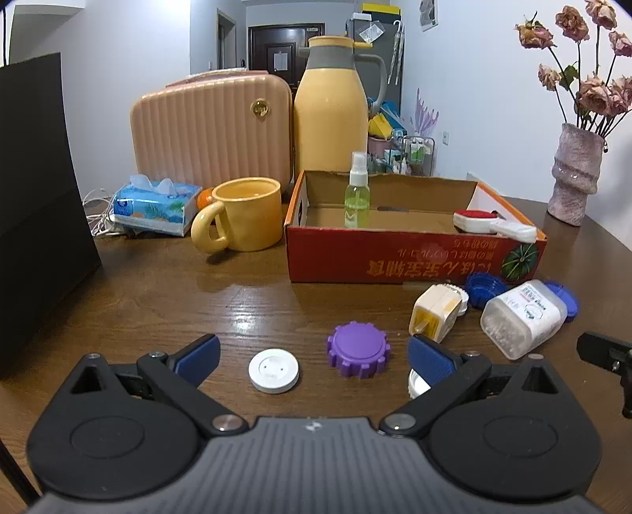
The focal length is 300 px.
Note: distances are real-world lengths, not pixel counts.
point (530,153) to point (322,244) dist: 113.1 cm
range point (415,195) to point (363,502): 51.6 cm
line length point (177,241) to point (256,190): 14.6 cm
point (415,195) camera depth: 49.6 cm
point (256,190)-point (322,244) closer to camera: point (322,244)
farther of point (177,241) and point (276,56): point (276,56)
point (363,502) distance from viewpoint: 3.7 cm
